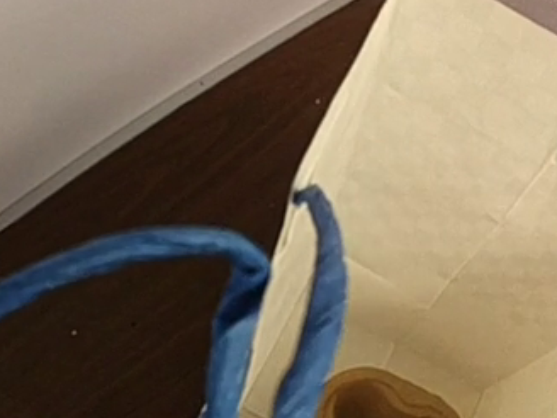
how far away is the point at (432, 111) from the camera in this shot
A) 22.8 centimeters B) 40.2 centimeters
A

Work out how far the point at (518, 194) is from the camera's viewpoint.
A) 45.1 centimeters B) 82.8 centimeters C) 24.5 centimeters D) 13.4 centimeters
C

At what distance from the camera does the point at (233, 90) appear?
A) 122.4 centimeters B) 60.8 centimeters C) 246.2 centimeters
B

